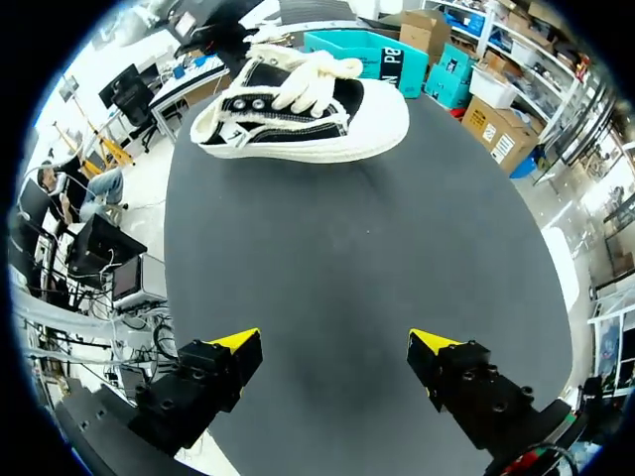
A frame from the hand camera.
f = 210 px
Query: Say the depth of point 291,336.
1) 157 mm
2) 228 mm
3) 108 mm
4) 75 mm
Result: 2)
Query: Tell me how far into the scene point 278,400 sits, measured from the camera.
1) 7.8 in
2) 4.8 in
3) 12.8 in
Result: 1)
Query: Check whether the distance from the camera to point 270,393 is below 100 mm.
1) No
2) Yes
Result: 1)
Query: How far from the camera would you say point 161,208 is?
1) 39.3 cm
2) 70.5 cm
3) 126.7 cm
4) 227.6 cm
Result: 3)
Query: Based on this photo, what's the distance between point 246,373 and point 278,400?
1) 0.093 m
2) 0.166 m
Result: 2)
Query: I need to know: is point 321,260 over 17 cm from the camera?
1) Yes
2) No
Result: 1)
